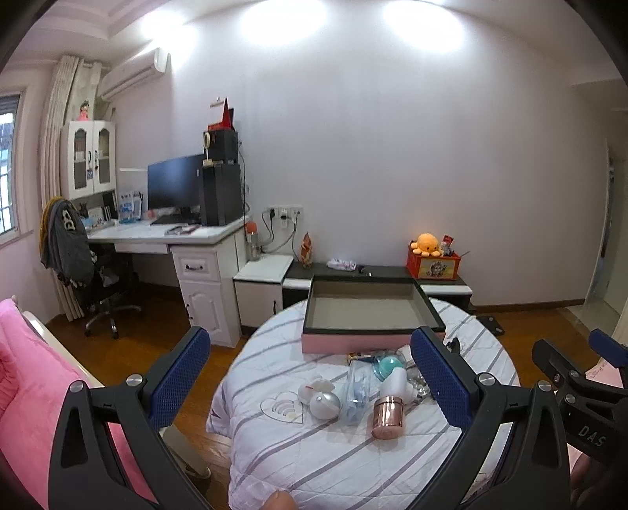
[request] What is the depth value of the spot at pixel x=136, y=283, in inches?
[reply] 63.8 inches
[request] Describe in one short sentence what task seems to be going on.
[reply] Small items on a round table seem to be getting sorted or packed into an open box.
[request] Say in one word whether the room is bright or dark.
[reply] Bright
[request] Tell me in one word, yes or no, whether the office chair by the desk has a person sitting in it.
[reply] No
[request] What's the range from the camera to the copper canister at pixel x=387, y=417, in inches?
[reply] 10.2 inches
[request] camera to the spot at pixel x=237, y=412 distance pls
Measure in inches.
[reply] 12.1 inches
